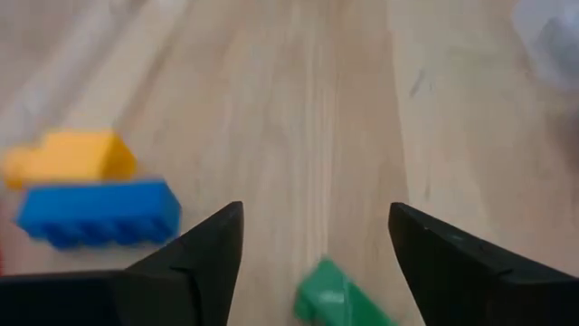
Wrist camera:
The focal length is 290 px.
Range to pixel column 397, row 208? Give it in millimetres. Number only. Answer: 101
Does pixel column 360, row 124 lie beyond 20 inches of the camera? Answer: no
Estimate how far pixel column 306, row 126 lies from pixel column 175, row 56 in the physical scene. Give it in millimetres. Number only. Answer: 130
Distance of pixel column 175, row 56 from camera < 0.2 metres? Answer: no
